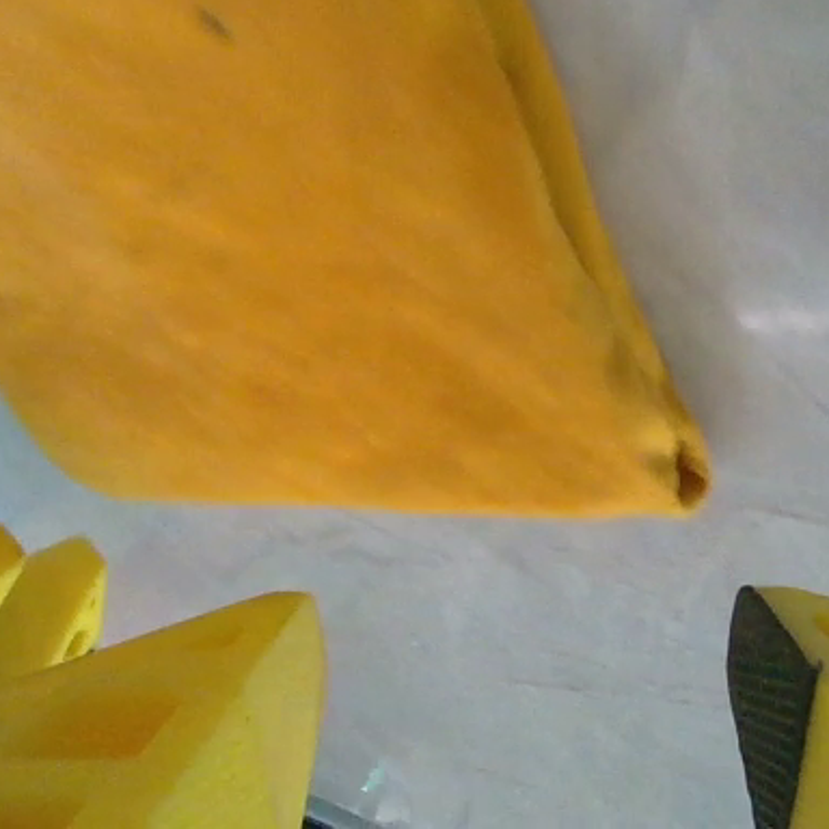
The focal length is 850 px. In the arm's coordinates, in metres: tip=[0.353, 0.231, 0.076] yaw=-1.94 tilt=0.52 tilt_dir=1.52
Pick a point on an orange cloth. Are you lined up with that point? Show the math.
Orange cloth: pixel (193, 83)
Where the gripper would land: (702, 342)
Error right in the image ≈ -0.089 m
Error up in the image ≈ 0.032 m
Image right, in the arm's axes = (cos(yaw), sin(yaw)) = (cos(-1.94), sin(-1.94)) = (-0.361, -0.933)
Image up, in the arm's axes = (-sin(yaw), cos(yaw)) = (0.933, -0.361)
Move = error right × image right + error up × image up = -0.089 × (-0.361, -0.933) + 0.032 × (0.933, -0.361) = (0.062, 0.071) m
Goal = tip + move = (0.353, 0.231) + (0.062, 0.071) = (0.415, 0.302) m
Distance to move = √(0.062² + 0.071²) = 0.094 m
Lined up (within 0.02 m)? 0.094 ≥ 0.02, so no
